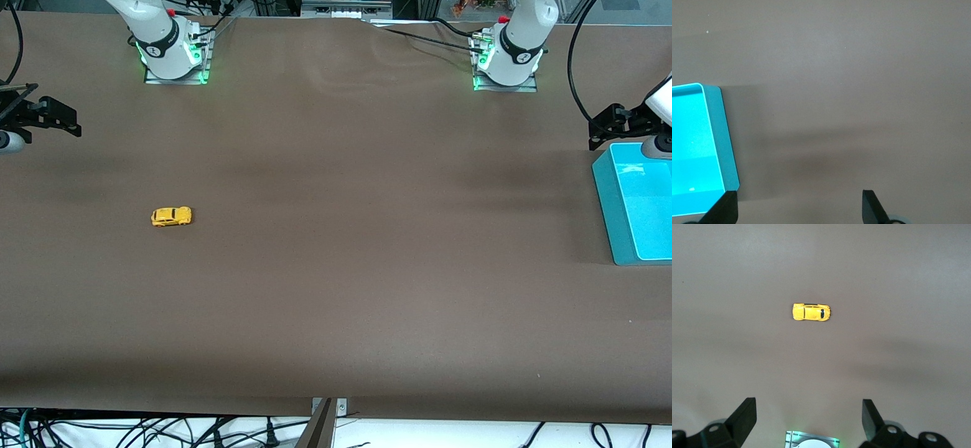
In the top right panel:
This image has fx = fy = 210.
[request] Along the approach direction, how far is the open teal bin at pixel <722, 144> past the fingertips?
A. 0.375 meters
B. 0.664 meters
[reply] A
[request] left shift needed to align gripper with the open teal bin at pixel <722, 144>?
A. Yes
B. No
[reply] A
